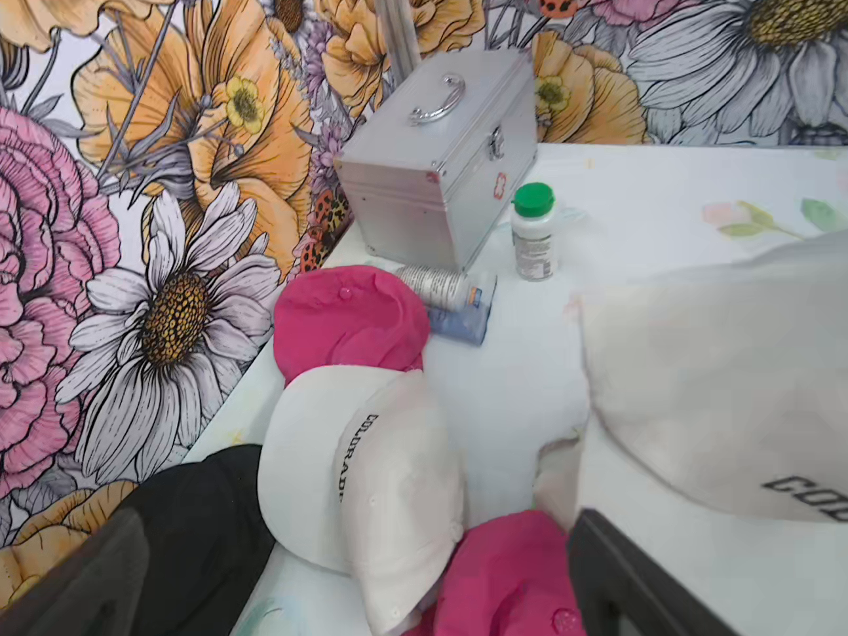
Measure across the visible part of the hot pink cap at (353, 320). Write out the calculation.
Actual size ≈ 18.8 cm
Edge pixels: (275, 328), (426, 313)
Size in the image = √((426 − 275)² + (328 − 313)²) = 152 px
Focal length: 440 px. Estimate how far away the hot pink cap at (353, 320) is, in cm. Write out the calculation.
Depth = focal length × actual size / size in the image = 440 × 18.8 / 152 = 54.4 cm
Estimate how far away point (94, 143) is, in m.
0.41
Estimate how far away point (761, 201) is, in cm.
50.0
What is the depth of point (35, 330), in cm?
39.0
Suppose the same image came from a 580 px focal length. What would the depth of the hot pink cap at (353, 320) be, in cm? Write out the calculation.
Depth = focal length × actual size / size in the image = 580 × 18.8 / 152 = 71.7 cm
